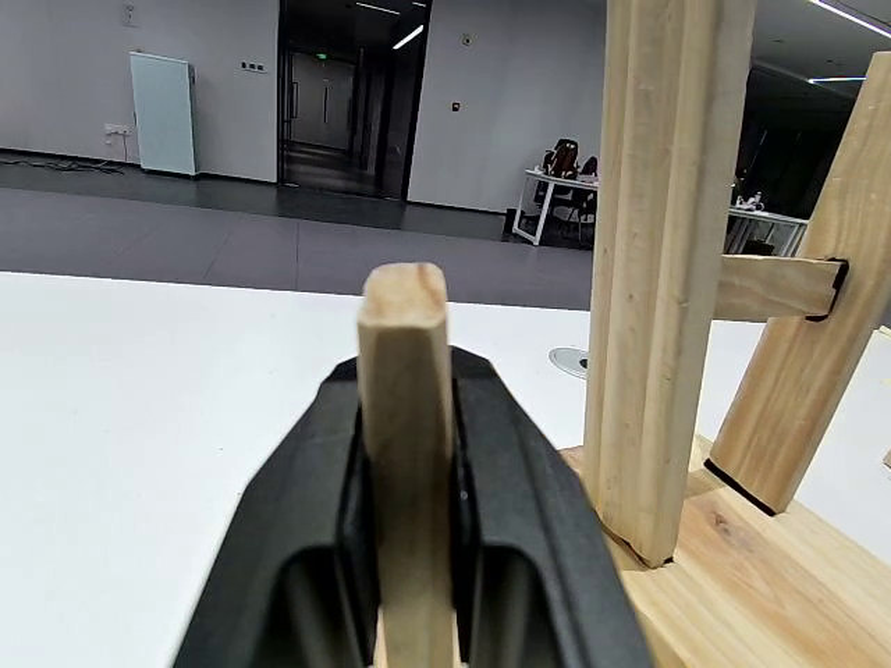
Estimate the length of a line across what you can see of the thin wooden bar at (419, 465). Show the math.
Actual span ~ 1.3 cm
Edge pixels: (371, 468), (452, 464)
Span in pixels = sqrt((452 - 371)**2 + (468 - 464)**2) = 81 px
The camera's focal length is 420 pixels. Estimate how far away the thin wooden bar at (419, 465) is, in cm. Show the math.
Depth = focal length * actual span / span in pixels = 420 * 1.3 / 81 = 6.7 cm
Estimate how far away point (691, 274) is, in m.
0.117
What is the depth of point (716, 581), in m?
0.148
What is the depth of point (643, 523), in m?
0.151
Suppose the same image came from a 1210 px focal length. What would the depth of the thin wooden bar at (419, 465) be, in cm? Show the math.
Depth = focal length * actual span / span in pixels = 1210 * 1.3 / 81 = 19.4 cm
